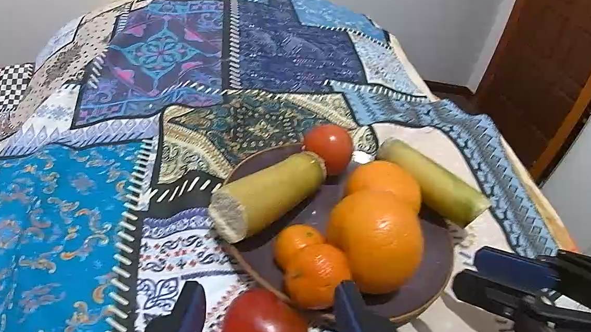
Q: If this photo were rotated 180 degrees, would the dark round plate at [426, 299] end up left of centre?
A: Yes
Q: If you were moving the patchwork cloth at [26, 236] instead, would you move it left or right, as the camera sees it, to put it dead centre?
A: Right
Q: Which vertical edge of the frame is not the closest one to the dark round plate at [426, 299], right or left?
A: Left
